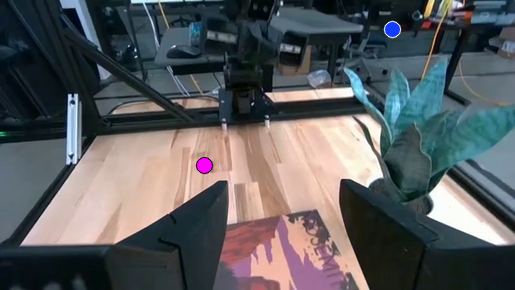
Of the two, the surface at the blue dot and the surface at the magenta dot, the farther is the surface at the blue dot.
